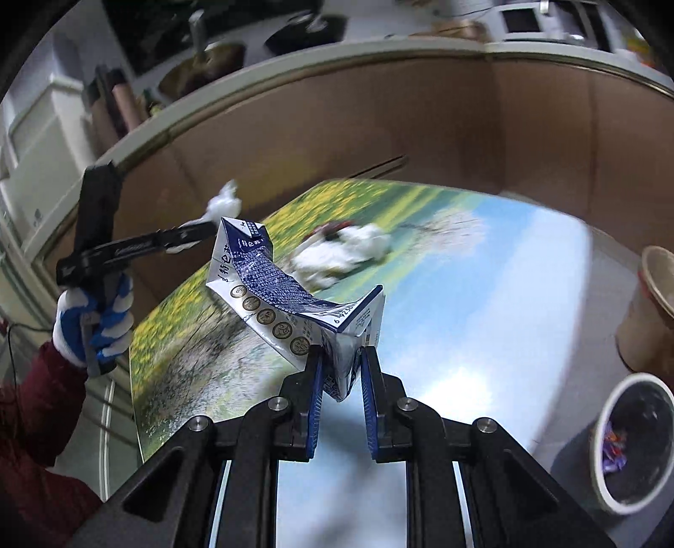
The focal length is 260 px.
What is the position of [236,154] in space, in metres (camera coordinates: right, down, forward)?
(-0.241, -0.289, 0.550)

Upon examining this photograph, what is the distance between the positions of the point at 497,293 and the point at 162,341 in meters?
0.475

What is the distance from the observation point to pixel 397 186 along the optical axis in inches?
18.77

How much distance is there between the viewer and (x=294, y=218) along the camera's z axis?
0.521 m

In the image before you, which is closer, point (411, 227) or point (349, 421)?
point (349, 421)

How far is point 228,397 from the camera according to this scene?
23.2 cm

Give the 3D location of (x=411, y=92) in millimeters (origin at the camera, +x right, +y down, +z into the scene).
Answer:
(225, -567, 645)

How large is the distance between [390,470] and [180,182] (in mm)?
662

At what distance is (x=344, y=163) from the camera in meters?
0.683

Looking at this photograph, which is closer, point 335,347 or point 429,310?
point 335,347

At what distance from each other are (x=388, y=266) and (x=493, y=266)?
4.89 inches

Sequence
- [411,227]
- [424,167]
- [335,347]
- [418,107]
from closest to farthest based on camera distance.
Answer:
1. [335,347]
2. [411,227]
3. [418,107]
4. [424,167]

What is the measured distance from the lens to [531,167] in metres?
0.840

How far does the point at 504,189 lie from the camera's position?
104.4 centimetres

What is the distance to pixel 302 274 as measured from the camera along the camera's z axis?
12.88 inches

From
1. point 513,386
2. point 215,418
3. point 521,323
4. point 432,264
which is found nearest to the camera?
point 513,386

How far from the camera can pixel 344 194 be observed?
1.732ft

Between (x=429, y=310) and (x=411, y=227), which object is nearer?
(x=429, y=310)

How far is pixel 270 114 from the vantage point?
0.535 meters

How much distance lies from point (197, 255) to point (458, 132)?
947 millimetres

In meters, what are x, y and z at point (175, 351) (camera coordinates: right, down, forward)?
(-0.239, 0.111, 0.320)

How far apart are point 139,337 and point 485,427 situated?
0.557 m

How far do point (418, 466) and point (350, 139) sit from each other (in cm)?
73.5
